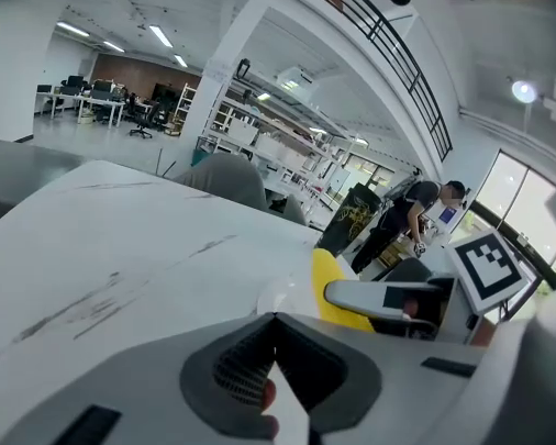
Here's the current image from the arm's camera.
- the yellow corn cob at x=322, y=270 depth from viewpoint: 20 centimeters
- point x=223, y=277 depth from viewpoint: 21 centimeters
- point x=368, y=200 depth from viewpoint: 33 centimeters
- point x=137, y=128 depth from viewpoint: 372 centimeters
